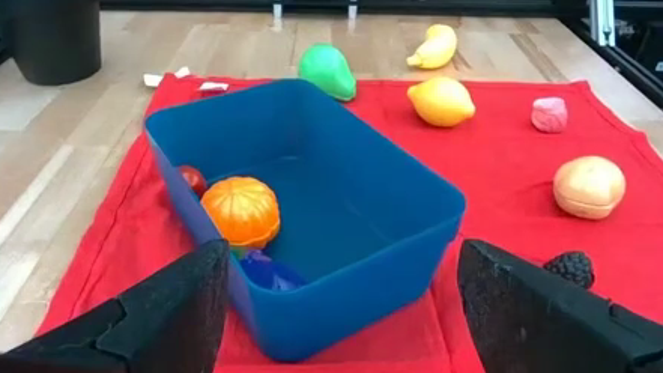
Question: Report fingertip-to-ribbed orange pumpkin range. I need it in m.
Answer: 0.187 m.

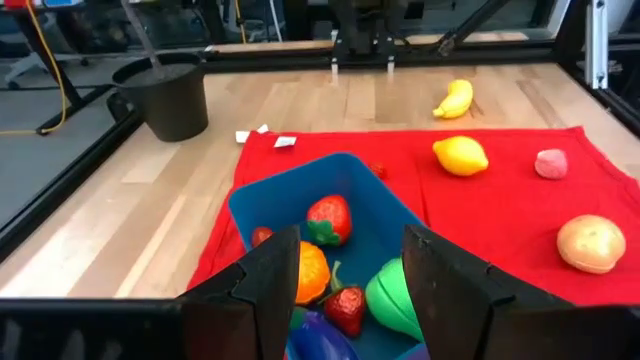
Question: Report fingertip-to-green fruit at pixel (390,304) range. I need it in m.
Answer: 0.138 m.

